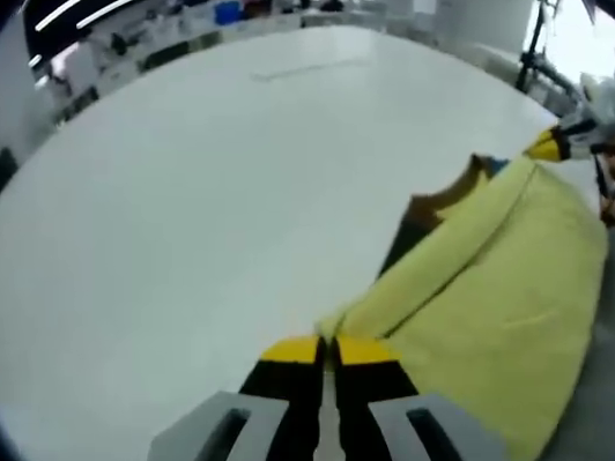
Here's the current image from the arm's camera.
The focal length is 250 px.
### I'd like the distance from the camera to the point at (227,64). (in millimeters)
Estimated at 477 millimeters.

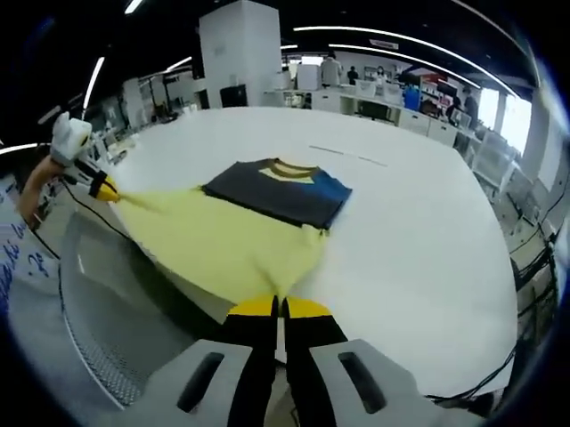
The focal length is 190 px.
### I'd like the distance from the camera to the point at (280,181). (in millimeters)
Estimated at 432 millimeters.

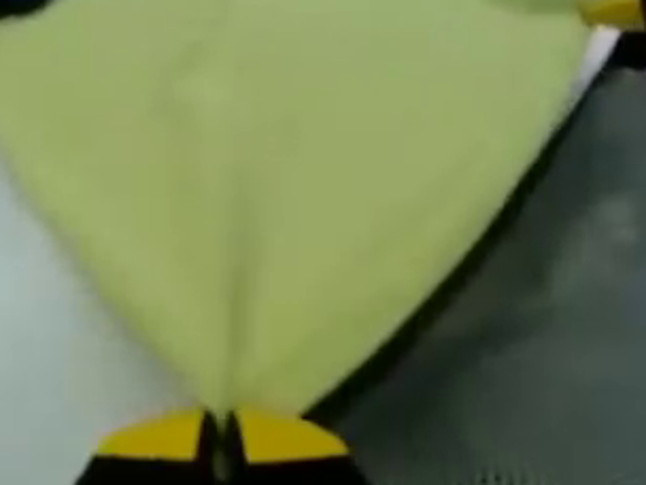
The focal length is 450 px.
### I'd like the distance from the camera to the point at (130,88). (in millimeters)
Estimated at 174 millimeters.

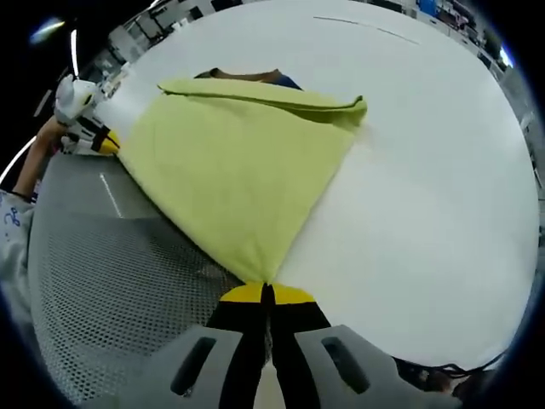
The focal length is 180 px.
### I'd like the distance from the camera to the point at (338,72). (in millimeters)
Estimated at 174 millimeters.

